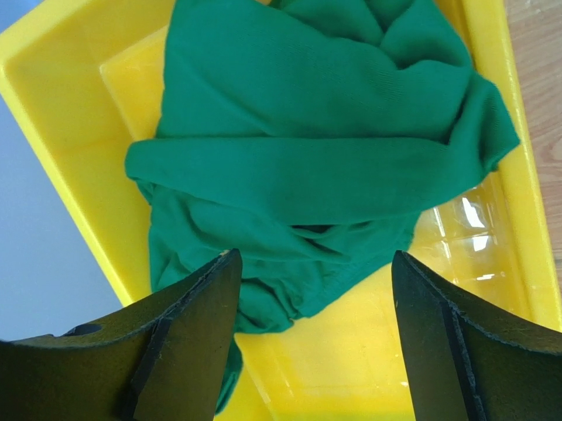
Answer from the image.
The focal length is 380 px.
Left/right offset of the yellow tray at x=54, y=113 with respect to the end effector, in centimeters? left 15.6
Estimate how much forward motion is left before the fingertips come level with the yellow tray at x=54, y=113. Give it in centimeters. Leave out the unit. 10.5
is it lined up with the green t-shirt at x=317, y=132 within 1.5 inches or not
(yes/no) Yes
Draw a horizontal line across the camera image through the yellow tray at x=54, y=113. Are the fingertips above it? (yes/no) No
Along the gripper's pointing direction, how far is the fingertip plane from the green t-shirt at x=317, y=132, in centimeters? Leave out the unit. 5.0
